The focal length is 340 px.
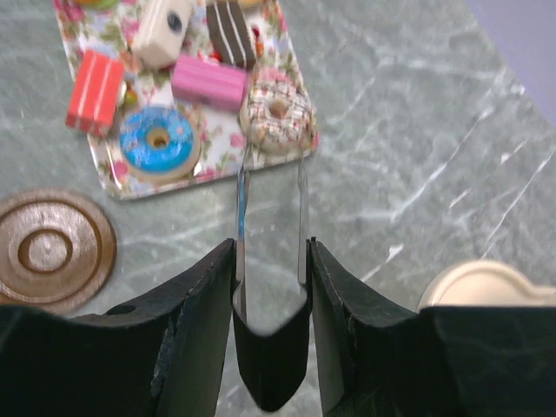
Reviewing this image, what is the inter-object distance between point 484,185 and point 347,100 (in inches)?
7.70

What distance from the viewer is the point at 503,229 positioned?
1.326 ft

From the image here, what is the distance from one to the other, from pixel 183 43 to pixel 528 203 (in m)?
0.442

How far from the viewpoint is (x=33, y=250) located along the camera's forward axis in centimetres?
28.7

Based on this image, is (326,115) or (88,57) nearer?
(88,57)

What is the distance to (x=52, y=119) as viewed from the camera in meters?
0.312

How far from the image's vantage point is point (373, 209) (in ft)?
1.215

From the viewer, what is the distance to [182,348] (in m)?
0.073

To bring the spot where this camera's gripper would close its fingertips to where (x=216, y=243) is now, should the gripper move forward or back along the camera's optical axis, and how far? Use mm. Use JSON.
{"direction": "forward", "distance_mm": 180}

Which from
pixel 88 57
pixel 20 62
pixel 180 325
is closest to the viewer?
pixel 180 325

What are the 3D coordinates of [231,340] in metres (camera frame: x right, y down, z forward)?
(-0.050, 0.125, 0.318)

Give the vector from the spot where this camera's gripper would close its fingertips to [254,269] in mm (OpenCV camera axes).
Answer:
(-23, 43, 184)

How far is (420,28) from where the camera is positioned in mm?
421

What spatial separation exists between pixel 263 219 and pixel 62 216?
0.179m

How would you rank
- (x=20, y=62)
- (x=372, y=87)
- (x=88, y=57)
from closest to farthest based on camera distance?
(x=88, y=57), (x=20, y=62), (x=372, y=87)

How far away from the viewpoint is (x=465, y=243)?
0.390m

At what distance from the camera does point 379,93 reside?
39.4cm

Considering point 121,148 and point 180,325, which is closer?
point 180,325

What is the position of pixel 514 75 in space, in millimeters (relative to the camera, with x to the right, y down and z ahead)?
(303, -173, 444)

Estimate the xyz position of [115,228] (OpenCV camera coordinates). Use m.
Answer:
(-0.155, 0.020, 0.310)

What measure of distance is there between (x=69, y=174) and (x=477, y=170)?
0.440 meters

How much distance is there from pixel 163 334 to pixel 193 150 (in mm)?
266

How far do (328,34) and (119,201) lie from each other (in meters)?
0.291

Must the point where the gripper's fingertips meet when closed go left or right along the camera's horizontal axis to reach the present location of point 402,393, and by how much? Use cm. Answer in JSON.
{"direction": "right", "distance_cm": 2.0}

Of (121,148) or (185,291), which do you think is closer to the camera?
(185,291)

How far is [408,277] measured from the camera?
0.368 metres

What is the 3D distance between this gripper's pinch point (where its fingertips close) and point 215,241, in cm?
19.0
